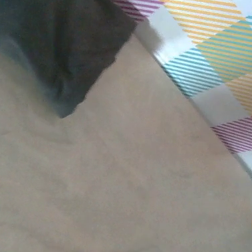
Projected onto the approach axis, the distance from the fingertips to the dark cloth located at <45, 17> comes to 0.260 m.
In the left-right direction, the dark cloth located at <45, 17> is displaced from the claw by 0.089 m to the left.
The gripper, to aim squarely at the dark cloth located at <45, 17>, must move in the image up.
